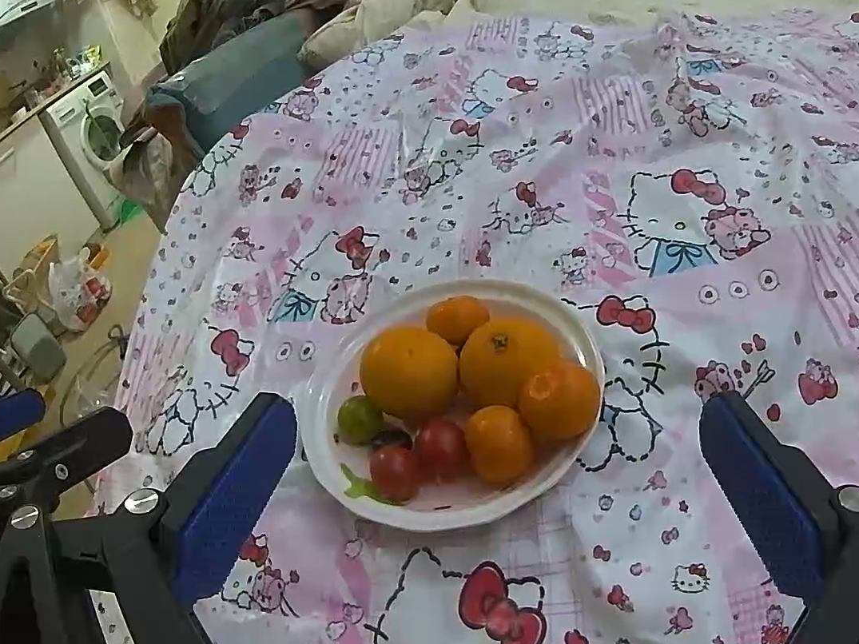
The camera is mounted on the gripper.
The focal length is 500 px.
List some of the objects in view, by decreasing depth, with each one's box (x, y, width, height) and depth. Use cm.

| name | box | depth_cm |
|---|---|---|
| white washing machine | [40, 70, 83, 160] | 191.5 |
| orange fruit | [425, 296, 65, 52] | 33.4 |
| green fruit | [337, 395, 48, 51] | 29.5 |
| orange fruit | [359, 327, 99, 96] | 28.9 |
| orange fruit | [459, 318, 100, 90] | 28.1 |
| red tomato | [414, 418, 57, 64] | 26.8 |
| red tomato | [369, 445, 53, 58] | 25.7 |
| white plate | [293, 280, 312, 251] | 25.1 |
| orange fruit | [464, 406, 70, 80] | 24.9 |
| orange fruit | [518, 360, 83, 82] | 24.7 |

